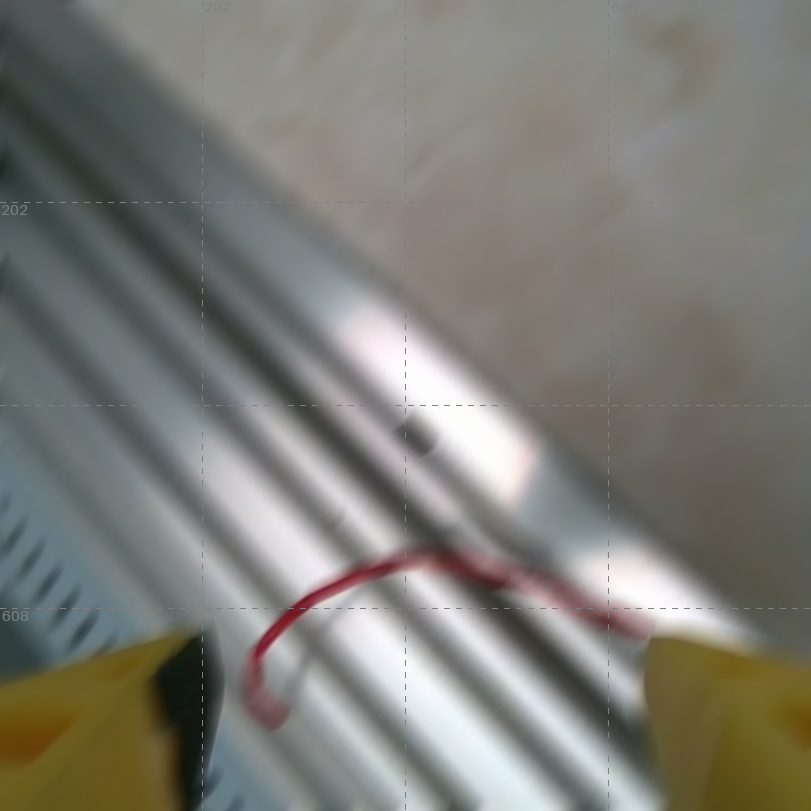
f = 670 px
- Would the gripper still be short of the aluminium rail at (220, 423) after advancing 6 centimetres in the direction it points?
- Yes
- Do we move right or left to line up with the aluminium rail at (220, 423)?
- Left
